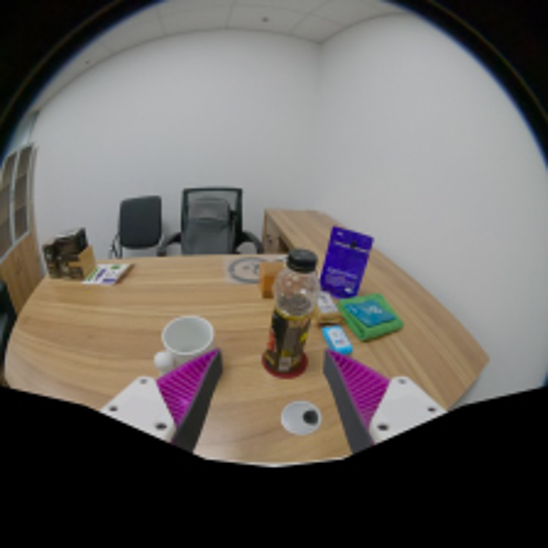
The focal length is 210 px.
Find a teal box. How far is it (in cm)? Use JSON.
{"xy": [370, 314], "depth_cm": 50.2}
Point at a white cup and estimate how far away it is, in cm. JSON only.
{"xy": [187, 336], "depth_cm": 35.5}
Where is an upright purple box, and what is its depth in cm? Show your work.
Location: (348, 258)
Edges: (326, 259), (362, 268)
Size in pixels = sqrt((362 - 326)^2 + (268 - 259)^2) = 37 px
Actual size ≈ 10.7 cm
Distance from the camera = focal length * actual size / size in pixels = 210 * 10.7 / 37 = 60.7 cm
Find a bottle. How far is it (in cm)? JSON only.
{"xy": [292, 324], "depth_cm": 30.4}
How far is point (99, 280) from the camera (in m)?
0.535
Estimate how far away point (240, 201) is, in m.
1.417
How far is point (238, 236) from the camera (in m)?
1.423
